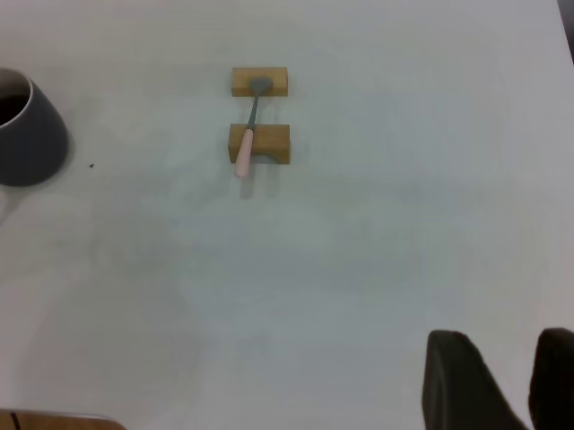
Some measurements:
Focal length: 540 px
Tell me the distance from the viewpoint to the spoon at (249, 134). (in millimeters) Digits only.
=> 542
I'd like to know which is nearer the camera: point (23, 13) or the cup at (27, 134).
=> cup at (27, 134)
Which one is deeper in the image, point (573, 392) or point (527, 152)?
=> point (527, 152)
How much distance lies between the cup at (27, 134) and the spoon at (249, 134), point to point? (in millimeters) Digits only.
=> 203
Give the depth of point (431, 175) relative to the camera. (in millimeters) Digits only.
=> 555
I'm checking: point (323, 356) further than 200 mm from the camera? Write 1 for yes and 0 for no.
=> 1
